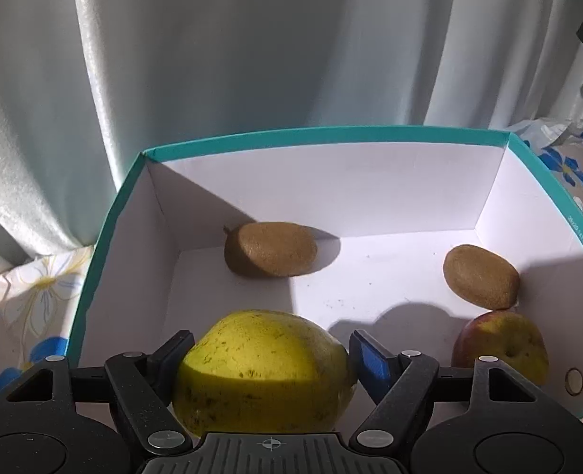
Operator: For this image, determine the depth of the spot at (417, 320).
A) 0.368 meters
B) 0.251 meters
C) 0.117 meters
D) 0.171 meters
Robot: B
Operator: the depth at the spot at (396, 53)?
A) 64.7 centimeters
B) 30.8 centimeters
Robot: B
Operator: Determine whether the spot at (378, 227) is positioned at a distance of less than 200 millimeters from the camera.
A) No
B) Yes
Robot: A
